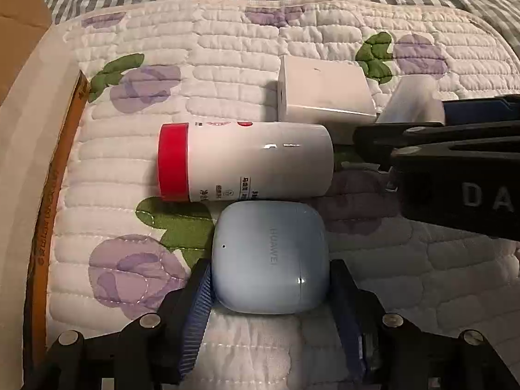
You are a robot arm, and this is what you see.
Operator: To tow the white charger block seen at (412, 99) further from the centre of the photo, which side of it should the rope be tied to, left or right?
Robot: Right.
Operator: If you stood where the camera is, facing the same way, which way, right or left, would you turn your head to look straight at the white charger block seen at (412, 99)?
Robot: Right.
